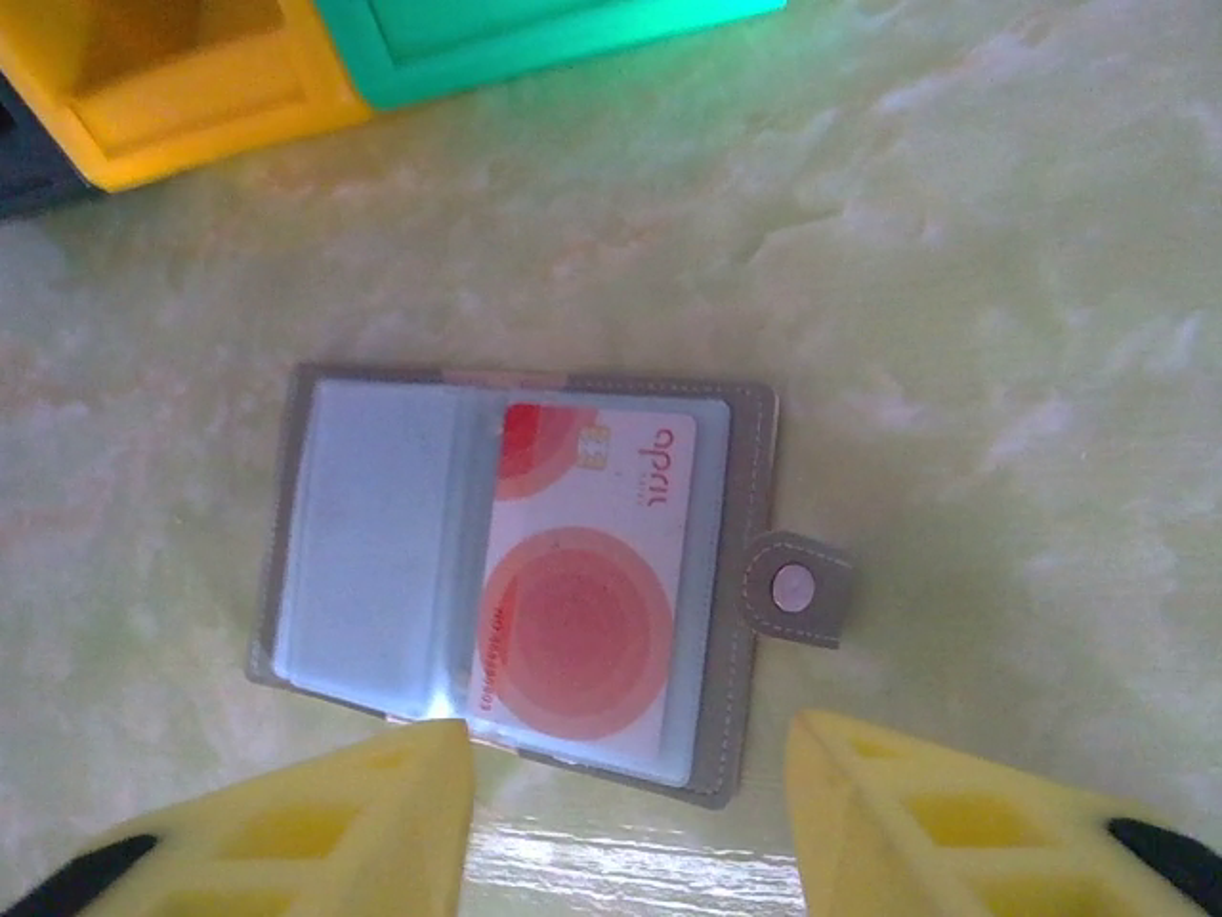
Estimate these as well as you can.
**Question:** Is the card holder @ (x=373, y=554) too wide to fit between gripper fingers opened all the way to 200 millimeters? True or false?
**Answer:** false

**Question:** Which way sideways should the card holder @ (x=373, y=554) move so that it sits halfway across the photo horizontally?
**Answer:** right

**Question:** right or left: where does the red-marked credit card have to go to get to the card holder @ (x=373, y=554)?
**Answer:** left

